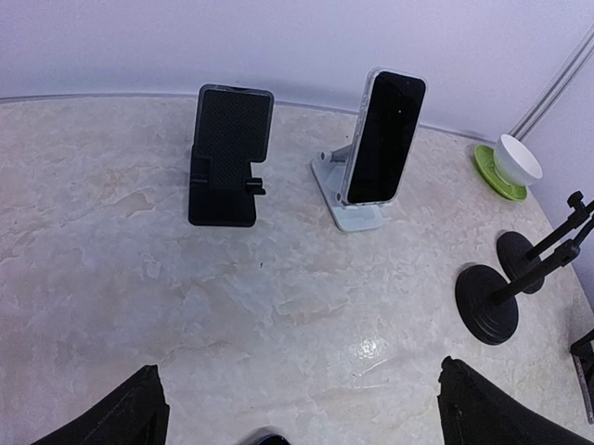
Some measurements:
Need the closer of pixel (x=170, y=131) and the dark phone located at (x=385, y=139) to the camera. Format: JSON

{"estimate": "dark phone located at (x=385, y=139)"}

Tell me the distance from the viewpoint to the white stand located at (x=348, y=210). Use m. Roughly is fine. Format: JSON

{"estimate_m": 0.38}

At what distance from the camera does pixel (x=140, y=272) appear? Use m. Roughly is fine. Format: JSON

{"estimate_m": 0.27}

